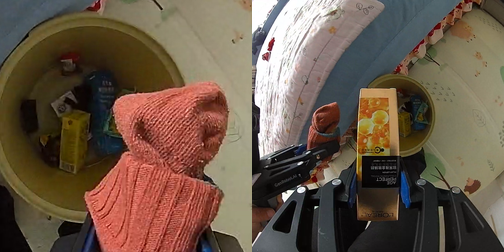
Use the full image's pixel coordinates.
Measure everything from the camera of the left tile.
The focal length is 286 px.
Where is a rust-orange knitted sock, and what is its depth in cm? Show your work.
Pixel: (163, 185)
Edge pixels: (113, 167), (221, 201)
Span in the image = sqrt((221 - 113)^2 + (201 - 167)^2) = 113 px
Actual span: about 3.7 cm
Depth = focal length * actual span / span in the image = 286 * 3.7 / 113 = 9.4 cm
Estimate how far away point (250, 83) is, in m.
0.764
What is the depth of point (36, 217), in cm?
62.7
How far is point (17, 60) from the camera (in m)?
0.332
